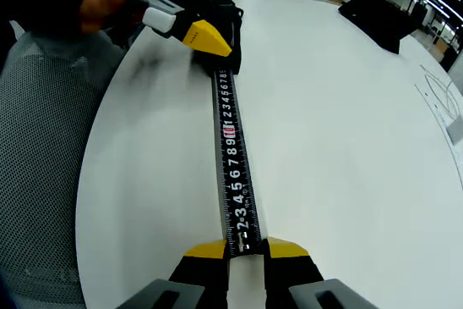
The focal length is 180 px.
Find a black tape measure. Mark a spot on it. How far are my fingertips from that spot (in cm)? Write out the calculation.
Where the fingertips would meet: pixel (246, 237), depth ~ 12.5 cm
Black tape measure: pixel (238, 206), depth ~ 12.4 cm
Ahead = object depth - fingertip depth = 12.4 - 12.5 = -0.1 cm
Right of the fingertips ~ -0.6 cm
Down from the fingertips ~ -2.6 cm
Distance = sqrt(ahead**2 + right**2 + down**2) = sqrt((-0.1)**2 + (-0.6)**2 + (-2.6)**2) = 2.7 cm
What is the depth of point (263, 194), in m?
0.14
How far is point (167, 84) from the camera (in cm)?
20.3
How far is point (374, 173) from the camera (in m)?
0.15
